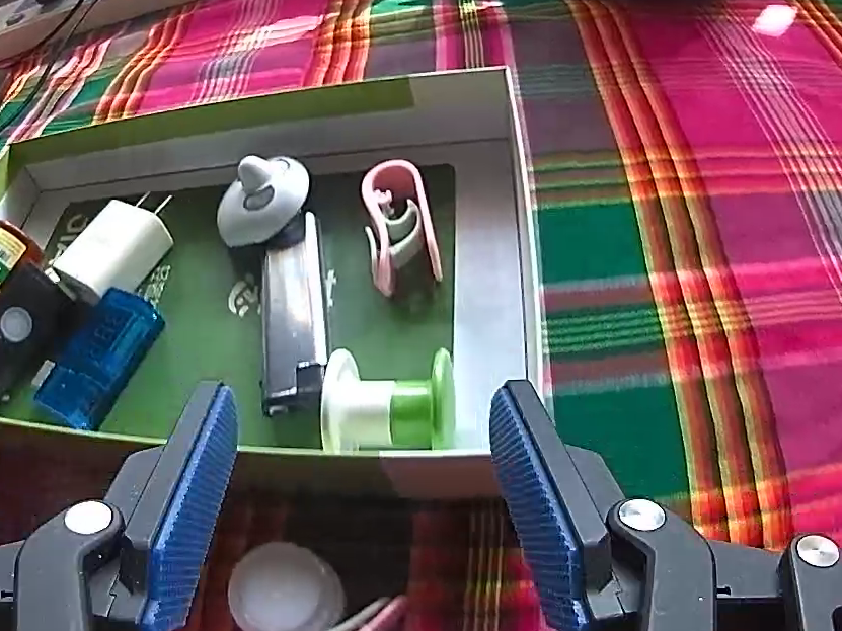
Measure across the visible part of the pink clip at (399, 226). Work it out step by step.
Actual size ≈ 2.2 cm
Edge pixels: (367, 231), (432, 222)
Size in the image = √((432 - 367)² + (231 - 222)²) = 66 px
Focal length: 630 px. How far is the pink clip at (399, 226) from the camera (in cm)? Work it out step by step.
Distance from the camera = focal length × actual size / size in the image = 630 × 2.2 / 66 = 21.0 cm
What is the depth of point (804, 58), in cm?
24.7
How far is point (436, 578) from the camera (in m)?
0.143
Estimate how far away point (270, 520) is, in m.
0.164
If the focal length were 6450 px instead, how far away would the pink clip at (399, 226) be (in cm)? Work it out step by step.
Distance from the camera = focal length × actual size / size in the image = 6450 × 2.2 / 66 = 215.0 cm
